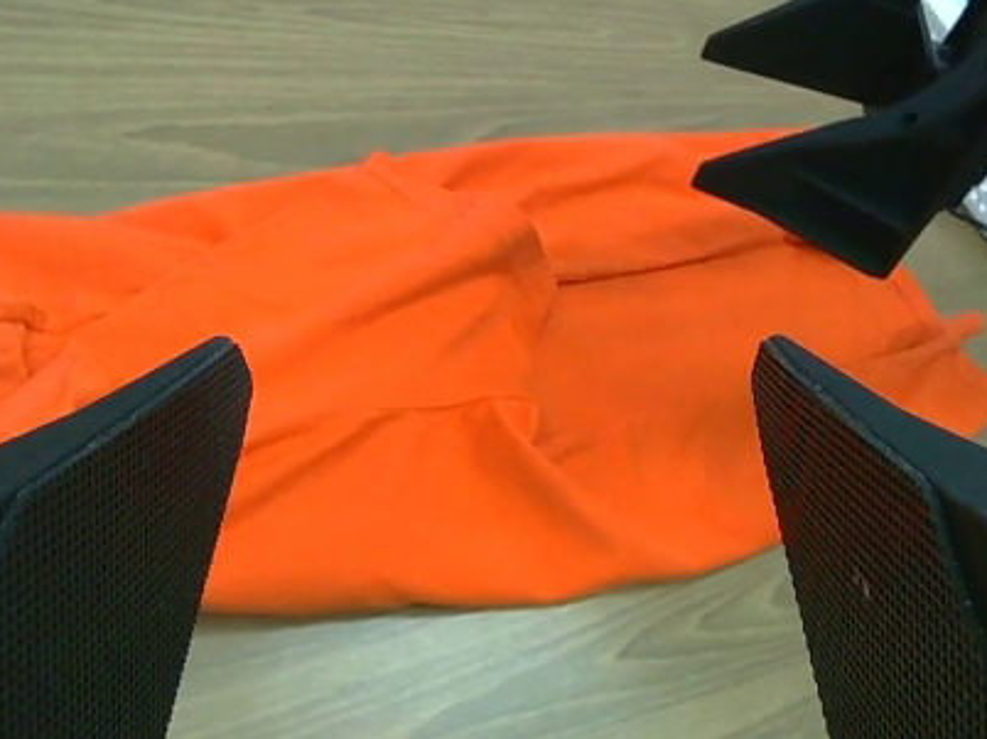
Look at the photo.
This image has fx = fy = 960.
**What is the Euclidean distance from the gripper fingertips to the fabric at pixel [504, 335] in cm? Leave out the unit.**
31.9

